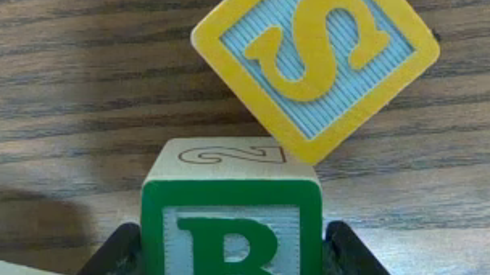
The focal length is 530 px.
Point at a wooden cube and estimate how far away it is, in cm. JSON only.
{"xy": [231, 205], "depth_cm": 8.3}
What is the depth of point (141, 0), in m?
0.11
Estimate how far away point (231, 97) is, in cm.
11.4
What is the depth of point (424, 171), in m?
0.11
